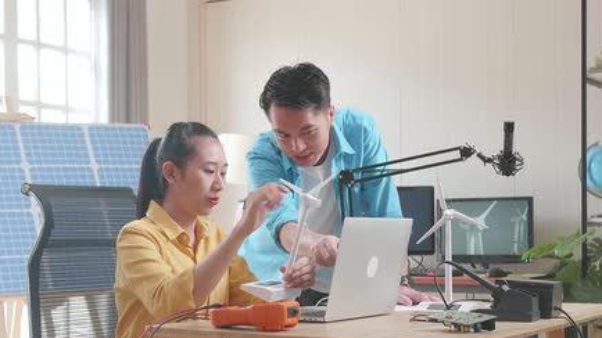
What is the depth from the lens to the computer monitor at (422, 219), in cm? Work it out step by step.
Edge pixels: (416, 185), (419, 255)
Real span across the view ≈ 35.5 cm
Span in the image = √((419 - 416)² + (255 - 185)²) = 70 px
Focal length ≈ 1060 px
Depth = focal length · real span / span in the image = 1060 · 35.5 / 70 = 537.6 cm
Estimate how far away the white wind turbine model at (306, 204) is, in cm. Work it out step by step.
Edge pixels: (323, 179), (279, 301)
Real span across the view ≈ 27.2 cm
Span in the image = √((323 - 279)² + (301 - 179)²) = 130 px
Depth = focal length · real span / span in the image = 1060 · 27.2 / 130 = 221.8 cm
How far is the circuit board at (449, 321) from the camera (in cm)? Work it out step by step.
Edge pixels: (412, 317), (495, 324)
Real span across the view ≈ 15.8 cm
Span in the image = √((495 - 412)² + (324 - 317)²) = 83 px
Depth = focal length · real span / span in the image = 1060 · 15.8 / 83 = 201.8 cm
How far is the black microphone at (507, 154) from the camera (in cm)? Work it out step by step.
Edge pixels: (514, 122), (482, 161)
Real span across the view ≈ 11.4 cm
Span in the image = √((514 - 482)² + (161 - 122)²) = 50 px
Depth = focal length · real span / span in the image = 1060 · 11.4 / 50 = 241.7 cm
